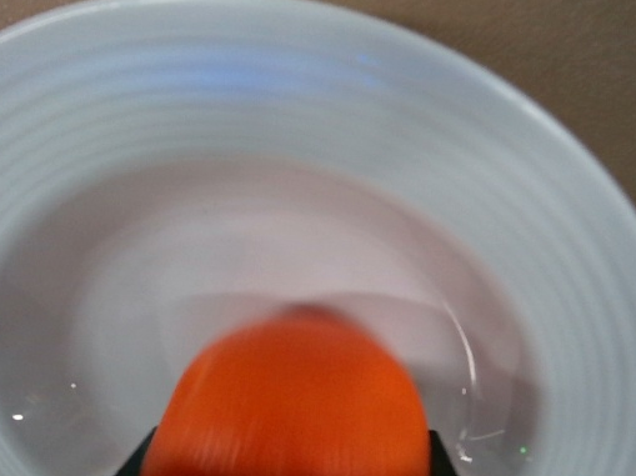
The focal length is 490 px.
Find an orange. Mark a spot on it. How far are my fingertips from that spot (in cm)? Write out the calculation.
Where the fingertips would meet: at (295, 463), depth: about 16.4 cm
Orange: at (285, 465), depth: about 10.7 cm
Forward = object depth - fingertip depth = 10.7 - 16.4 = -5.7 cm
Right of the fingertips: about 0.1 cm
Down from the fingertips: about -2.1 cm
Straight-line distance = sqrt(forward^2 + right^2 + down^2) = sqrt((-5.7)^2 + 0.1^2 + (-2.1)^2) = 6.1 cm
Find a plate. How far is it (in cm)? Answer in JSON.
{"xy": [160, 168], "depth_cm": 10.6}
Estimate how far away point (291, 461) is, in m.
0.107
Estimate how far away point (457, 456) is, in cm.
15.8
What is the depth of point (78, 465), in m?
0.166
